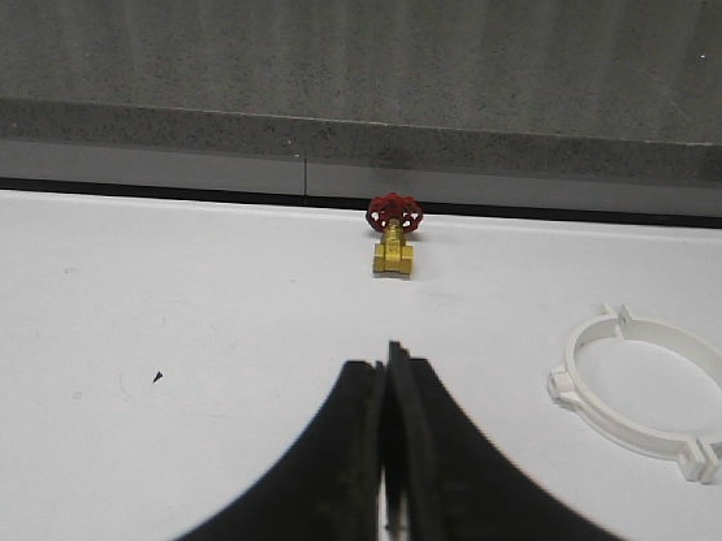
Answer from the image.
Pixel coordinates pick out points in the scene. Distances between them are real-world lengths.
1. Measure the straight-line distance from the point at (x=601, y=367) to the point at (x=697, y=494). Roughly is fine. Write numbers in words.
Eleven centimetres
2. Figure out the depth difference between the point at (x=33, y=172) and the closer point at (x=601, y=367)
Roughly is fine. Write numbers in words.
Fourteen centimetres
3. Relative to the camera, is the point at (x=697, y=494) nearer than the point at (x=578, y=124)? (yes/no)
Yes
4. Is the point at (x=146, y=351) less than 20 centimetres away from where the picture was taken? (yes/no)
No
5. Can you tell how far the point at (x=466, y=98) is from the camera? Roughly is fine. Write numbers in words.
Sixty-three centimetres
6. Tell me the distance from the viewpoint to the point at (x=207, y=277). Roughly is fine. Write numbers in words.
Fifty-five centimetres
